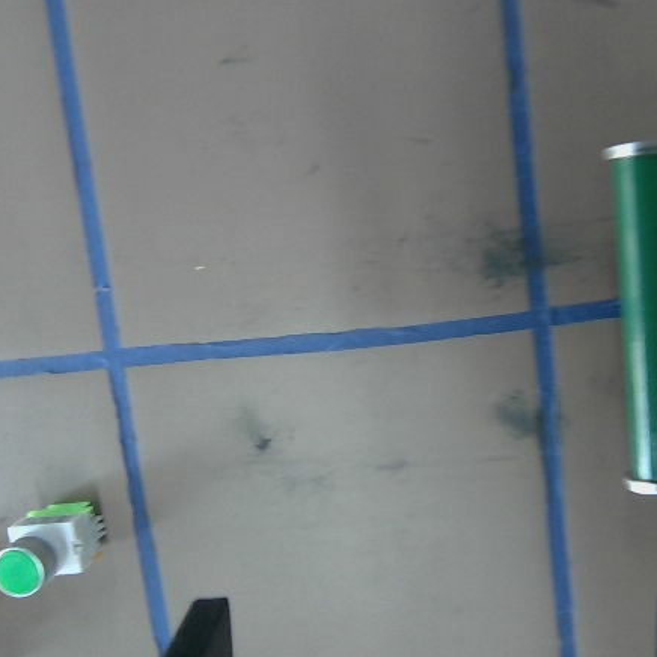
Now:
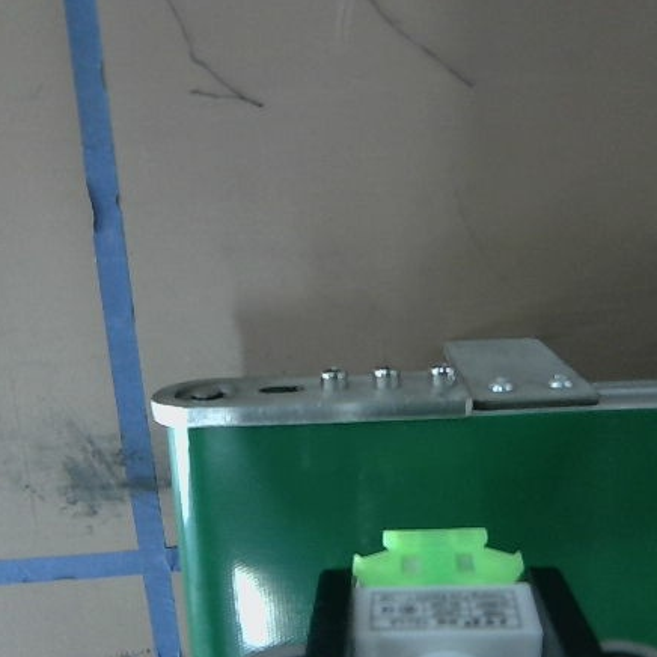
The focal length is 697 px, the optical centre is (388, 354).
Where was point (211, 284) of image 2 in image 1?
[583, 120]
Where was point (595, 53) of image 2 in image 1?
out of view
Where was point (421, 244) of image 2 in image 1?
out of view
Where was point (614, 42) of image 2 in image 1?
out of view
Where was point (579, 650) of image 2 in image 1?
on the gripper
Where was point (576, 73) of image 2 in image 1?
out of view
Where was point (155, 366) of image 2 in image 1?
[545, 179]
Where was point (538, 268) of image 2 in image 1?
out of view
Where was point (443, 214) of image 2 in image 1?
out of view
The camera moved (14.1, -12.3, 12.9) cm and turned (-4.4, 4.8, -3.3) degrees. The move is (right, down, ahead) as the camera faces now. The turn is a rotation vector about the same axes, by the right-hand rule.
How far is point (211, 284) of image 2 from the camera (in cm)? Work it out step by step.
In image 1: (583, 120)
Lens distortion: small
Corrected for the turn = (583, 120) rotated by (4.4, -4.8, 3.3) degrees = (541, 75)
Shift in x = 541 - 211 = 330 px
Pixels from centre = 541 - 388 = 153 px
Depth = (focal length * move right - pixels from centre * move ahead) / shift = (697 * 14.1 - 153 * 12.9) / 330 = (9827.7 - 1973.7) / 330 = 7854 / 330 = 23.8 cm
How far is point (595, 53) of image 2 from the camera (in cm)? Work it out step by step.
In image 1: out of view, so can't triangulate
Depth by eye ~ 22.6 cm
